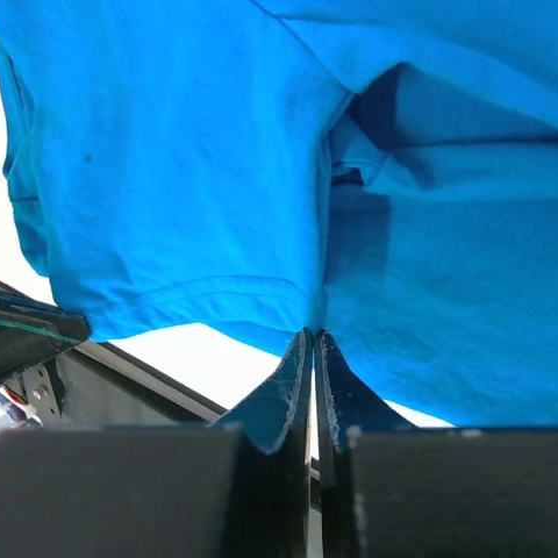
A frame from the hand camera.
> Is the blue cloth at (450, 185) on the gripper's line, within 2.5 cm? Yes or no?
No
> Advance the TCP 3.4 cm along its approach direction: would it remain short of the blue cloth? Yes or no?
No
